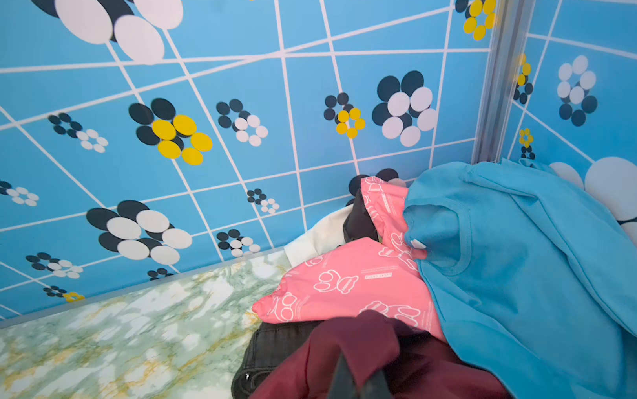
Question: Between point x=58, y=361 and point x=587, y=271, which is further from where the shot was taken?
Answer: point x=58, y=361

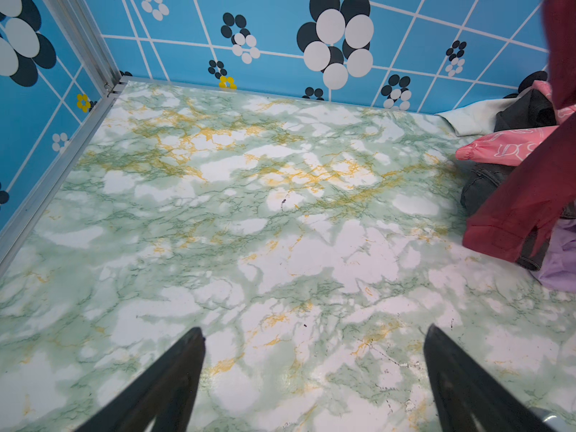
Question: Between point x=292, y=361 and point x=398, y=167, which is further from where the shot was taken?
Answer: point x=398, y=167

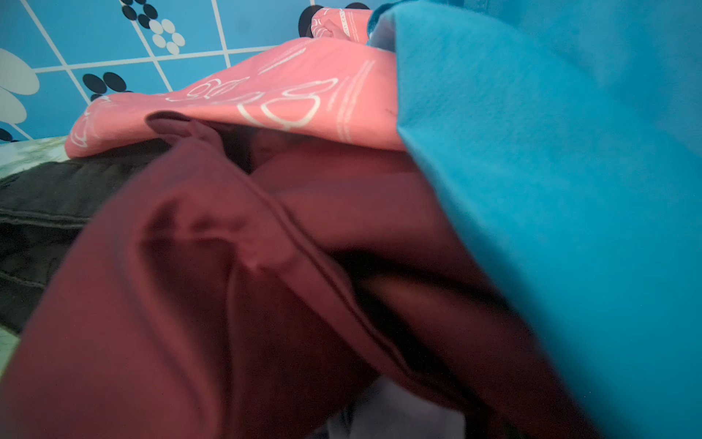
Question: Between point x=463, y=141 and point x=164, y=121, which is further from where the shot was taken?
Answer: point x=164, y=121

